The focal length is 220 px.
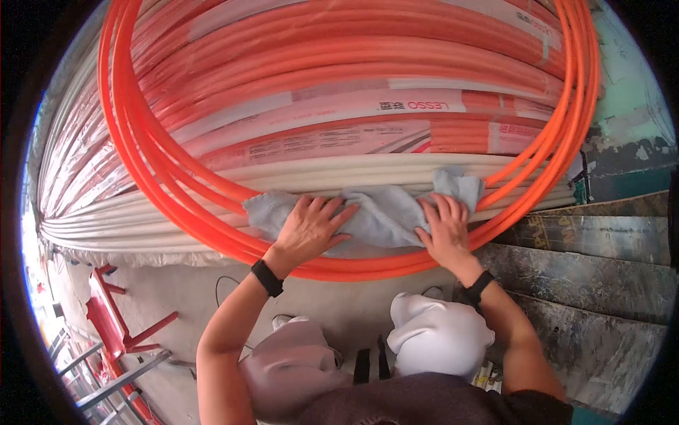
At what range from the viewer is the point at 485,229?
1.547 feet

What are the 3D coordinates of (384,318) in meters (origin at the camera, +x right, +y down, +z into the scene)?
(0.090, 0.291, 0.595)

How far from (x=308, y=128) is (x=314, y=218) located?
0.585 ft

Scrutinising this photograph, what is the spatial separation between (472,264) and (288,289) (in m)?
0.49

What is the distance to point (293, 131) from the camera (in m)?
0.39

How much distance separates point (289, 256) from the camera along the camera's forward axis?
13.41 inches

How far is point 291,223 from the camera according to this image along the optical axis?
35.6 centimetres

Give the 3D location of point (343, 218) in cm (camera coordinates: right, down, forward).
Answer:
(-1.8, -0.2, 38.7)

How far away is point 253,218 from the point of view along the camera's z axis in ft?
1.18

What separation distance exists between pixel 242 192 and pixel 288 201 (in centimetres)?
8.7

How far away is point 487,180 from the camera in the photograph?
16.06 inches

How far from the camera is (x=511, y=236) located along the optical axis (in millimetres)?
506

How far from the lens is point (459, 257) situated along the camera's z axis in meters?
0.37

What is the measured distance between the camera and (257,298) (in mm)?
294

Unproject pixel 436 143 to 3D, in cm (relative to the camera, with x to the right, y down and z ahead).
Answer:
(17.7, -16.6, 43.0)
